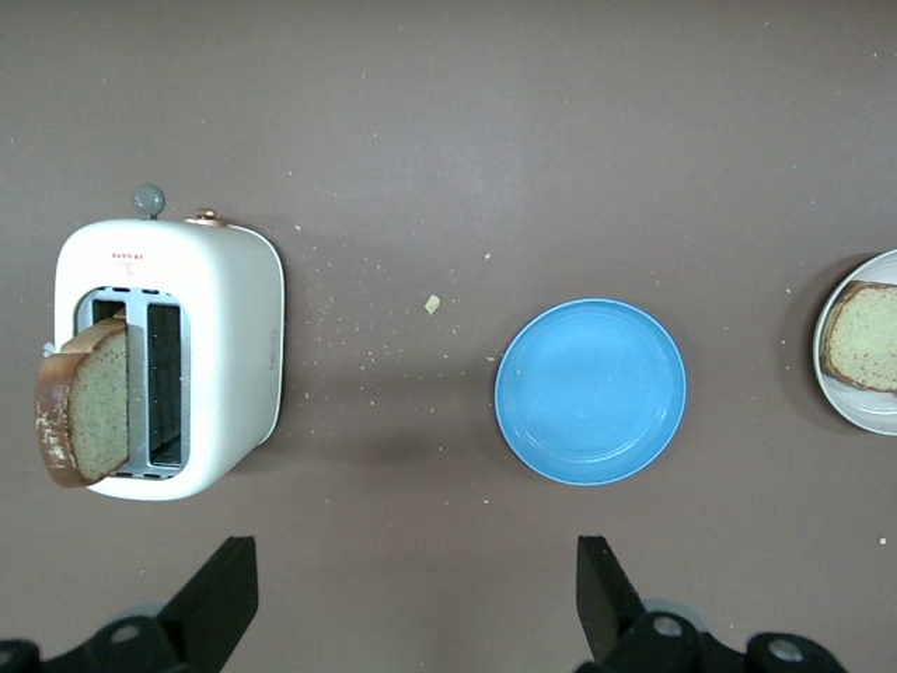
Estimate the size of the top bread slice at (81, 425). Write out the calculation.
Real span ≈ 10.6 cm
Edge pixels: (80, 332), (83, 486)
Span in pixels = √((83 - 80)² + (486 - 332)²) = 154 px
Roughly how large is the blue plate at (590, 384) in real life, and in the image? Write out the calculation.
Real span ≈ 19.6 cm
Edge pixels: (495, 391), (684, 391)
Span in pixels = 684 - 495 = 189 px
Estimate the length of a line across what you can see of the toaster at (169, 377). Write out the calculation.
Real span ≈ 21.7 cm
Edge pixels: (169, 222), (169, 499)
Span in pixels = 499 - 222 = 277 px
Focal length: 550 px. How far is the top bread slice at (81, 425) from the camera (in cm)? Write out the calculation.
Depth = focal length × real span / span in pixels = 550 × 10.6 / 154 = 37.9 cm
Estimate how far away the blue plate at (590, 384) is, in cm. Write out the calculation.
Depth = focal length × real span / span in pixels = 550 × 19.6 / 189 = 57.0 cm
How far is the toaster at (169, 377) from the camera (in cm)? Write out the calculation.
Depth = focal length × real span / span in pixels = 550 × 21.7 / 277 = 43.1 cm
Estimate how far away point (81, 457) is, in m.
0.363
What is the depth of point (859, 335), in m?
0.565
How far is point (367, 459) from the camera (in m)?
0.593
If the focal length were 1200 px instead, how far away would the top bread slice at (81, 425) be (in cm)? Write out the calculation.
Depth = focal length × real span / span in pixels = 1200 × 10.6 / 154 = 82.6 cm
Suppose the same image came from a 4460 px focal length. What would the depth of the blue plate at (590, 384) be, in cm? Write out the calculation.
Depth = focal length × real span / span in pixels = 4460 × 19.6 / 189 = 462.5 cm
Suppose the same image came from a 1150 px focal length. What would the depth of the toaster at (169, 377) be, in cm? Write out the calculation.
Depth = focal length × real span / span in pixels = 1150 × 21.7 / 277 = 90.1 cm
